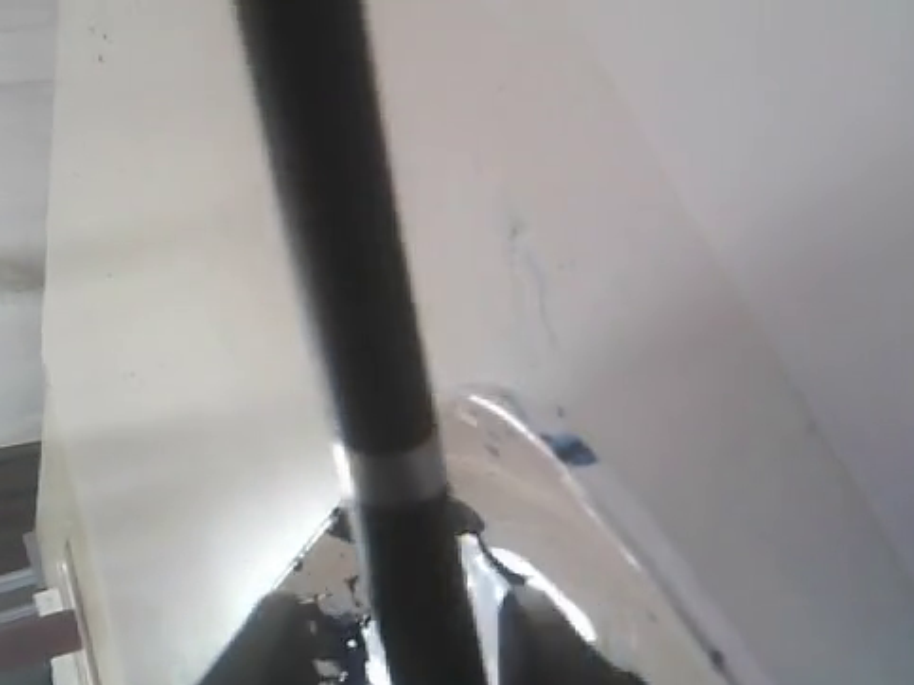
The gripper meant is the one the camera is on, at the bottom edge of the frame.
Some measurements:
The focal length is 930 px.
> Give me the fingertip distance to the brush near (369, 341). (in cm) Format: JSON
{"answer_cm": 5.6}
